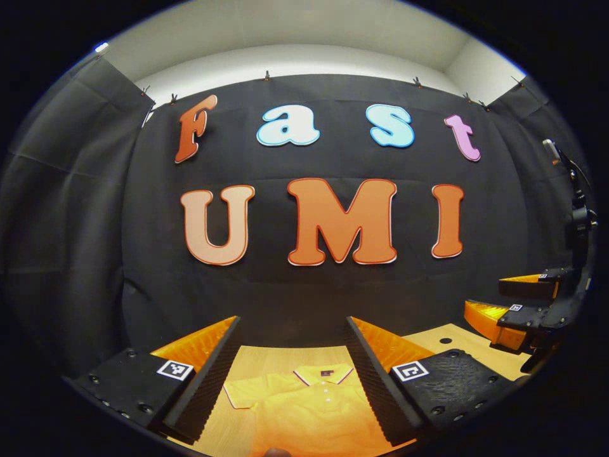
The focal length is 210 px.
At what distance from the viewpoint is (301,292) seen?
694mm

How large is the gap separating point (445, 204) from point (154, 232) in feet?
4.110

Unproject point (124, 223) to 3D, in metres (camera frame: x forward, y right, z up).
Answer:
(0.708, -0.884, 0.034)

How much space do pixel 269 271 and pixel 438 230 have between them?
0.690 meters

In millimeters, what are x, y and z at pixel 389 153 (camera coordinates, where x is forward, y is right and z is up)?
(711, 341, 338)

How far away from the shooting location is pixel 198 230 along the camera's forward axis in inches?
27.66

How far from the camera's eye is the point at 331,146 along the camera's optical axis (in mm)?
718

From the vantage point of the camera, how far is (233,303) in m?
0.693

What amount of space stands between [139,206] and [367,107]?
116.8 centimetres

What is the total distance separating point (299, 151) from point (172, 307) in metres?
0.917

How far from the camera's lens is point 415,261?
0.698 m

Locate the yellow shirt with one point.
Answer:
[306, 407]

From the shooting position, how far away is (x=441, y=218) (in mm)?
696

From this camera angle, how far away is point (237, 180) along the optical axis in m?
0.712

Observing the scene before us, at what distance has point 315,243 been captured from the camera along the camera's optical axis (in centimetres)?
69.5
